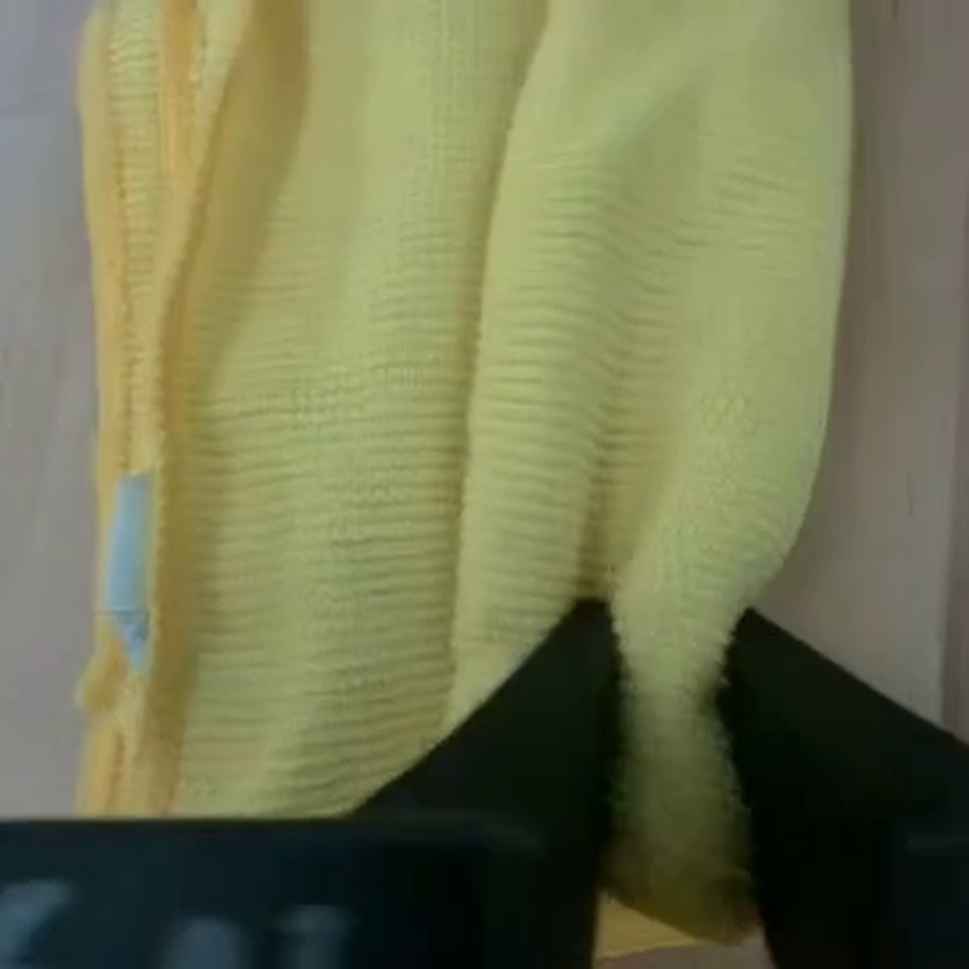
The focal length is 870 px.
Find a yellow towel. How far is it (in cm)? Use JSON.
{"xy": [469, 211], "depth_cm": 11.7}
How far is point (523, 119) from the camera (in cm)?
11.6
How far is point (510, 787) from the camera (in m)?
0.06
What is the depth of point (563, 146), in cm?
11.1
